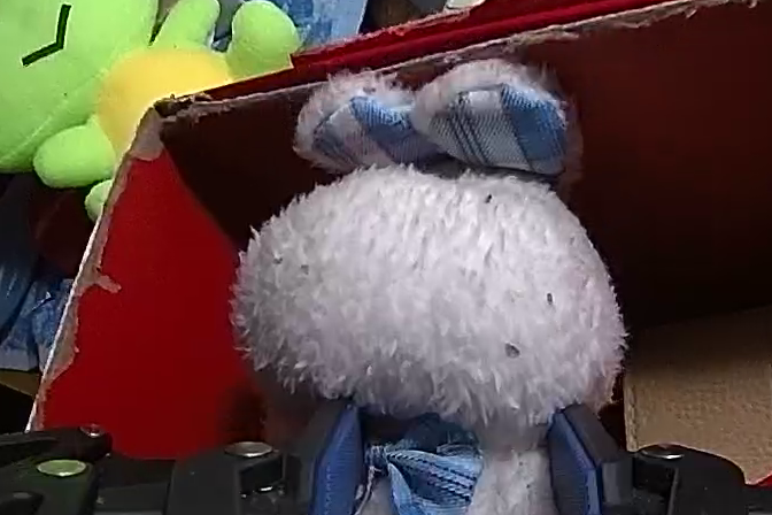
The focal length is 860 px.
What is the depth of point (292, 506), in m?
0.10
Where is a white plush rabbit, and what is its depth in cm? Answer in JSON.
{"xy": [432, 289], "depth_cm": 13.4}
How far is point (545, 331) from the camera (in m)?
0.14
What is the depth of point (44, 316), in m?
0.45
